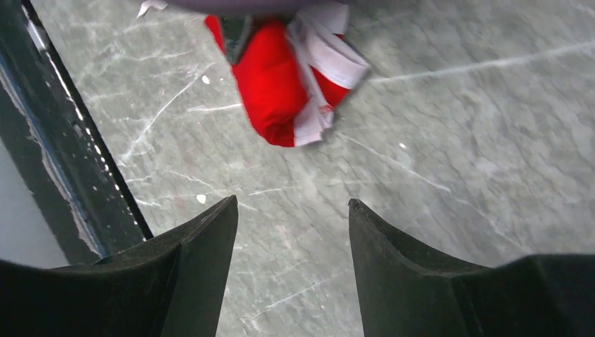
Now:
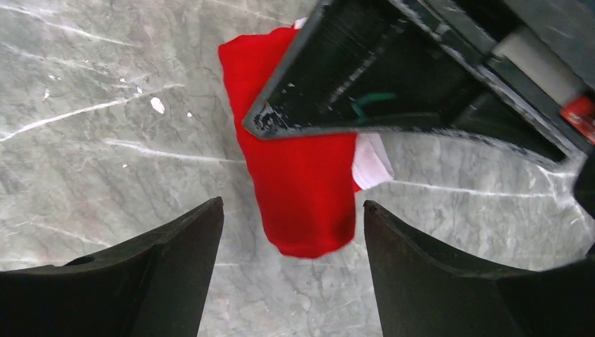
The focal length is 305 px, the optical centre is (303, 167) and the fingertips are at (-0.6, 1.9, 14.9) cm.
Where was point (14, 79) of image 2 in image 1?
[152, 90]
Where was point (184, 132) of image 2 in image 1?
[221, 91]
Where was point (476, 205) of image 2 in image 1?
[518, 77]
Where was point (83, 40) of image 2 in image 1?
[171, 59]
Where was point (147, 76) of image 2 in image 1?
[198, 65]
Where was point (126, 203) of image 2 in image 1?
[204, 148]
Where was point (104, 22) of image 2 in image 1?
[177, 46]
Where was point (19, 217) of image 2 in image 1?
[162, 168]
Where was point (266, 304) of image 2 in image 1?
[317, 231]
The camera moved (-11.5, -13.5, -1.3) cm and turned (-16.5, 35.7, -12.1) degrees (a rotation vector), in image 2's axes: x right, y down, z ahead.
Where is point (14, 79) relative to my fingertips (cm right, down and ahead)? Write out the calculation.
In image 1: (152, 90)
Lens distortion: small
With the camera's turn undone = (152, 90) rotated by (16.5, -35.7, 12.1) degrees = (-314, -274)
Disparity in y = -274 - 79 = -353 px
Pixels from centre = -274 - 167 = -441 px
Depth = (focal length * move down - pixels from centre * move ahead) / disparity = (305 * (-13.5) - (-441) * (-1.3)) / (-353) = (-4117.5 - 573.3) / (-353) = -4690.8 / (-353) = 13.3 cm
Right of the camera = (x - centre x) * depth / focal length = (14 - 303) * 13.3 / 305 = -12.6 cm
Down from the camera = (y - centre y) * depth / focal length = (79 - 167) * 13.3 / 305 = -3.8 cm
From the fingertips = (right, down, depth) - fingertips = (-12.6, -3.8, 13.3) - (-0.6, 1.9, 14.9) = (-12.0, -5.7, -1.6) cm
Would closing now pinch that exact spot? no
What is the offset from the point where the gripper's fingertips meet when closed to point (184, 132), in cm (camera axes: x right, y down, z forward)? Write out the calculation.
In image 1: (221, 91)
Lens distortion: small
With the camera's turn undone = (221, 91) rotated by (16.5, -35.7, 12.1) degrees = (-68, -152)
Disparity in y = -152 - 132 = -284 px
Pixels from centre = -152 - 167 = -319 px
Depth = (focal length * move down - pixels from centre * move ahead) / disparity = (305 * (-13.5) - (-319) * (-1.3)) / (-284) = (-4117.5 - 414.7) / (-284) = -4532.2 / (-284) = 16.0 cm
Right of the camera = (x - centre x) * depth / focal length = (184 - 303) * 16.0 / 305 = -6.2 cm
Down from the camera = (y - centre y) * depth / focal length = (132 - 167) * 16.0 / 305 = -1.8 cm
From the fingertips = (right, down, depth) - fingertips = (-6.2, -1.8, 16.0) - (-0.6, 1.9, 14.9) = (-5.6, -3.7, 1.1) cm
Would closing now pinch that exact spot? no
